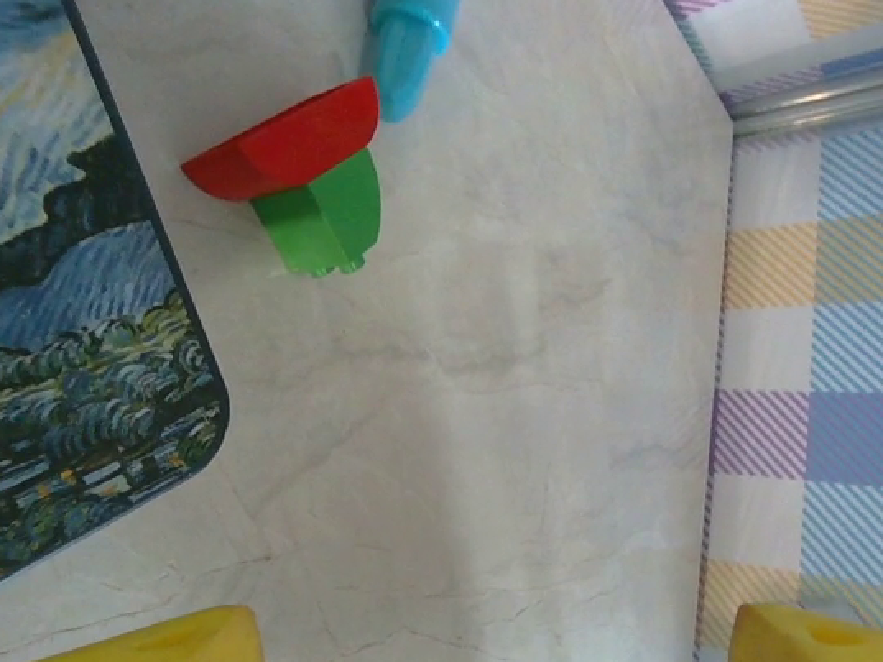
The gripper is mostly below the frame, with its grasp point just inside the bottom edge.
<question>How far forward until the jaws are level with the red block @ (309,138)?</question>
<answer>14.7 cm</answer>
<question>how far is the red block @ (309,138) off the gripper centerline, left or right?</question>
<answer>left 5.6 cm</answer>
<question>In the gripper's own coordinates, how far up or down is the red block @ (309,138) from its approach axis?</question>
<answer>up 5.7 cm</answer>
